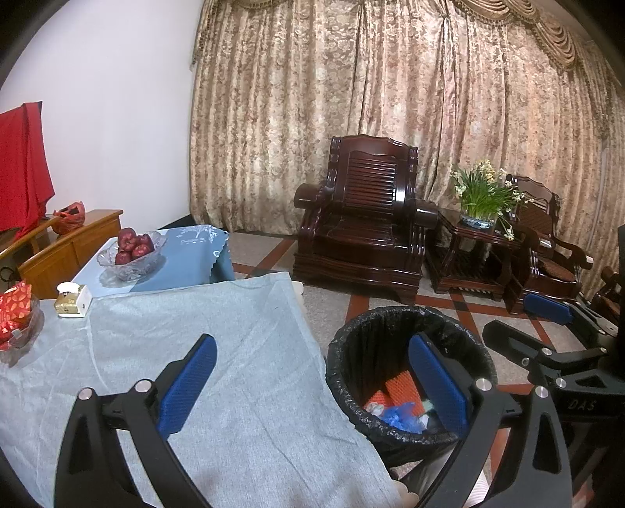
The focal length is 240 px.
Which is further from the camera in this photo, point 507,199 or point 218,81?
point 218,81

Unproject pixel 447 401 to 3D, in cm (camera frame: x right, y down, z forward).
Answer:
(5.1, 5.1, 6.9)

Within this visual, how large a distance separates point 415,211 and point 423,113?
110.5 cm

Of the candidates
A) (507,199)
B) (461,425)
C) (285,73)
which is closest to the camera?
(461,425)

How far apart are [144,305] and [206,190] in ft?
6.954

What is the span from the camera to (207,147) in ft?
6.834

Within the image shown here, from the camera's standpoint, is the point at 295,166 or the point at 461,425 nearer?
the point at 461,425

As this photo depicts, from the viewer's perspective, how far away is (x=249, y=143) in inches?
78.99

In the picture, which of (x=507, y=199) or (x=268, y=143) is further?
(x=268, y=143)

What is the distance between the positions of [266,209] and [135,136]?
1.474 m

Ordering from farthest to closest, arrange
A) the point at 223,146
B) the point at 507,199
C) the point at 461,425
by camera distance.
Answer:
1. the point at 223,146
2. the point at 507,199
3. the point at 461,425

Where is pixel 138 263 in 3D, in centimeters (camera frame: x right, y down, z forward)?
(-51.6, -0.9, 57.3)

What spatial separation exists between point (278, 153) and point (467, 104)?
1.793 m

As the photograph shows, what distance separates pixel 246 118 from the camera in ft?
6.221

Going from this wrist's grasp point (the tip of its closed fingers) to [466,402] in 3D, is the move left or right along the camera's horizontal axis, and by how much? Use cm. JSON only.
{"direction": "right", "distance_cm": 5.3}

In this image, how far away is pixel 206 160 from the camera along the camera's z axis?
2.148 m

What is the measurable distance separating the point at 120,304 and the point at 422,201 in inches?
57.67

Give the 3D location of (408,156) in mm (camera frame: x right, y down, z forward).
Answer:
(736, -840, 1603)

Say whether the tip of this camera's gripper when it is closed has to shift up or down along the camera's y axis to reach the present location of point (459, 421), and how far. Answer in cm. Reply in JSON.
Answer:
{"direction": "down", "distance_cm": 1.9}

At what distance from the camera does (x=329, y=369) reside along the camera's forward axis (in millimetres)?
370

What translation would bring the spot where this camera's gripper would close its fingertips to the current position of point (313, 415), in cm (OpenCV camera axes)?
(0.1, 19.0, 18.0)

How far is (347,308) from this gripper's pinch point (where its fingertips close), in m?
1.261

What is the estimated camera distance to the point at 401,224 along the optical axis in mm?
1598

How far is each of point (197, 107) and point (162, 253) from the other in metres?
2.078

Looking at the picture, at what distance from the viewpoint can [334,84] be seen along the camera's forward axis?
1589 millimetres

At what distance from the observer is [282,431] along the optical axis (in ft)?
0.940

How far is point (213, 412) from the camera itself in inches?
11.80
